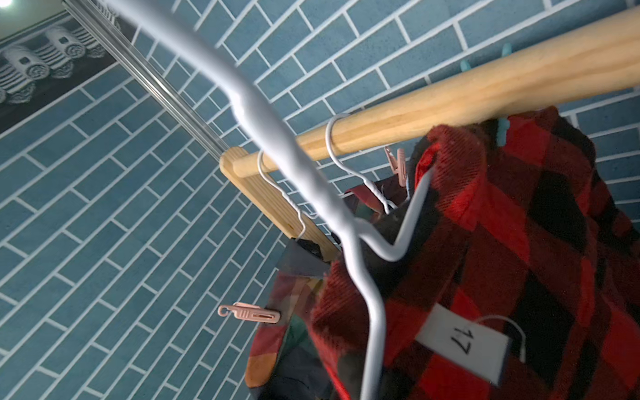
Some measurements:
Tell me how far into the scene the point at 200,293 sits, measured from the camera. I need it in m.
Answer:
0.741 m.
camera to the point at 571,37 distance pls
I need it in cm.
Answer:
12.6 cm.
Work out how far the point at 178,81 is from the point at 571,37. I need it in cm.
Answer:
71.9 cm.
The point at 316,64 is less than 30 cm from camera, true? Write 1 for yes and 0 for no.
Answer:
0
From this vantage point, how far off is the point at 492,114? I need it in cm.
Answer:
16.2 cm.
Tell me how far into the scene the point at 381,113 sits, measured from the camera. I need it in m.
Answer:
0.205 m.
